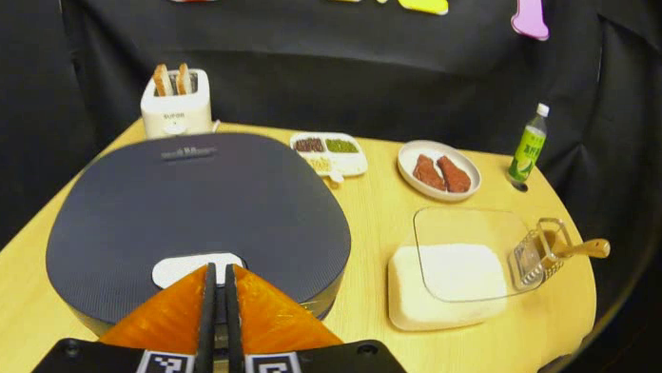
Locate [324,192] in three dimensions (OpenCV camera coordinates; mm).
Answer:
(-4, 5, 225)

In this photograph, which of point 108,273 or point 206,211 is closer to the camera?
point 108,273

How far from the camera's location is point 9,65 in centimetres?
35.2

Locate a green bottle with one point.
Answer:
[529, 147]

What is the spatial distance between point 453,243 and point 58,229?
503mm

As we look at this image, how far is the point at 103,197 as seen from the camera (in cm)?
17.2

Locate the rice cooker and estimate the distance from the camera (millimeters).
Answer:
(199, 209), 187 millimeters

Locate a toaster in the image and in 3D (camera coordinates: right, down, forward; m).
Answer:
[175,105], at (-0.250, -0.150, 0.429)

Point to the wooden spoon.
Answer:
(579, 247)

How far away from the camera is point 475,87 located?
2.592 ft

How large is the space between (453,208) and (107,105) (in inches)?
37.66

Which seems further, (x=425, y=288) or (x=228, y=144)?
(x=425, y=288)

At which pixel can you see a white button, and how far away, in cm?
[174,271], 14.3 cm

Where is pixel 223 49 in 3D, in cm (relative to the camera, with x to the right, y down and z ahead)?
(-25.4, -39.4, 65.6)

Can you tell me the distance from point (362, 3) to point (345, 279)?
27.01 inches

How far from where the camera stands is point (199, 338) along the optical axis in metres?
0.08

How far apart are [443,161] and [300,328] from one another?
2.156 feet

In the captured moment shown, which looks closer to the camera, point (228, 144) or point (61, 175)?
point (228, 144)

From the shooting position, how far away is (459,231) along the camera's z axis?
1.646 feet

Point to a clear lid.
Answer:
[470,247]

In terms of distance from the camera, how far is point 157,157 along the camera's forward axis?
224 mm

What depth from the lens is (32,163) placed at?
0.53 m

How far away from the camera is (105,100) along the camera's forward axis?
2.210 ft
